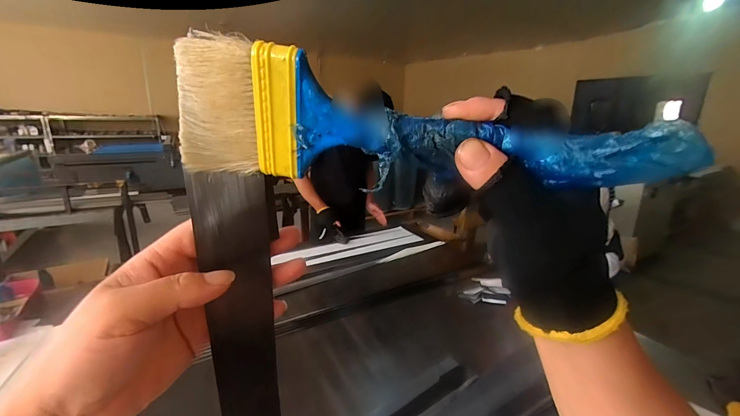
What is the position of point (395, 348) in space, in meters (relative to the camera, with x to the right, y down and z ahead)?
(0.073, 0.397, 0.963)

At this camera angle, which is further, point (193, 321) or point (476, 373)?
point (476, 373)

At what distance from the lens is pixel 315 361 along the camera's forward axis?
878mm

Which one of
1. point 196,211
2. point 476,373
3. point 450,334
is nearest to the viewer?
point 196,211

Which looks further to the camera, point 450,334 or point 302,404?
point 450,334

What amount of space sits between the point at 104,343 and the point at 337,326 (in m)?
0.93

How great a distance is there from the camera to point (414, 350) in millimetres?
947

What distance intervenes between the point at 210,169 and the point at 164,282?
7.3 centimetres

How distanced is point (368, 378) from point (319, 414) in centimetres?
15.5

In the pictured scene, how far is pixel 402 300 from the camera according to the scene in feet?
4.00

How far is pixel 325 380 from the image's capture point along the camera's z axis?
818 mm

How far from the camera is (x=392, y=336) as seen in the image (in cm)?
100.8

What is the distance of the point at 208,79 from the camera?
191mm

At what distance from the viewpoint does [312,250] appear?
5.037 feet

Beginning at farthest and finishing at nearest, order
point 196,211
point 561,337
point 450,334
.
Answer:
point 450,334, point 196,211, point 561,337

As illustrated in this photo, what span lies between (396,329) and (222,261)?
0.90m

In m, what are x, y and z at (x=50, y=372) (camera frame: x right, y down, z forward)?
(-0.153, 0.079, 0.164)

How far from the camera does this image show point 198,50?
18.6cm

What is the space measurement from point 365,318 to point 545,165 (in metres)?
1.00

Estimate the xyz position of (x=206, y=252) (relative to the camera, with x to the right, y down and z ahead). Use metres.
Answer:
(-0.104, 0.028, 0.217)

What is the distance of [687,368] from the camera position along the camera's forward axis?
2.880ft

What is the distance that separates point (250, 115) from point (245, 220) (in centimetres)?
7.0

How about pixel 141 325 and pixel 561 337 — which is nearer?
pixel 141 325
